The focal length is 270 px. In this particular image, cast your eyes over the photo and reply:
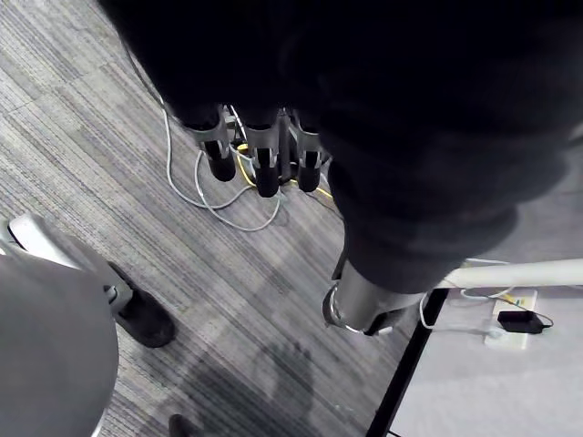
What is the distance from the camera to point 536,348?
57.6 centimetres

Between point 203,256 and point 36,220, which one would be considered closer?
point 36,220

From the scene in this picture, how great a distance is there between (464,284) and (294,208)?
495 mm

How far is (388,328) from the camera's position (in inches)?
3.72

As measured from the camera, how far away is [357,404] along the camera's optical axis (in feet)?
2.23

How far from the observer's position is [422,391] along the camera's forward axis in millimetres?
681

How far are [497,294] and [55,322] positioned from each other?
2.838ft

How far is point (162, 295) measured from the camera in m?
0.54

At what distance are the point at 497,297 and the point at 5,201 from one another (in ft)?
3.49

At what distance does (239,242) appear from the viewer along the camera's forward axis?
637 mm

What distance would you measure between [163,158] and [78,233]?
0.705 ft

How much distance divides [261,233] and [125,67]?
1.534ft

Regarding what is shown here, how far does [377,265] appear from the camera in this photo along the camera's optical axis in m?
0.07

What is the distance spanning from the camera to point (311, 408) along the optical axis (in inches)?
24.61

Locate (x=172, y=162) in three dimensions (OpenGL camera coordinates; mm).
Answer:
(-278, 146, -607)

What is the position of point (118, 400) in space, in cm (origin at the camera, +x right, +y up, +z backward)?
(-30.8, -29.2, -47.3)

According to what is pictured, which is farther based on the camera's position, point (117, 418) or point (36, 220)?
point (117, 418)

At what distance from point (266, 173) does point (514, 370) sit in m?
0.70

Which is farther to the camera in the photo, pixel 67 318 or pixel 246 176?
pixel 246 176

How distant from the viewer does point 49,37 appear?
54.1 centimetres

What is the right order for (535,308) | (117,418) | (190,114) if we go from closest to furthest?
1. (190,114)
2. (117,418)
3. (535,308)

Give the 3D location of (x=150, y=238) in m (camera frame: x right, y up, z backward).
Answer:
(-0.297, -0.018, -0.555)

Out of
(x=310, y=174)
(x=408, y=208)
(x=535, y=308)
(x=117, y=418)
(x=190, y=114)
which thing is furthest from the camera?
(x=535, y=308)
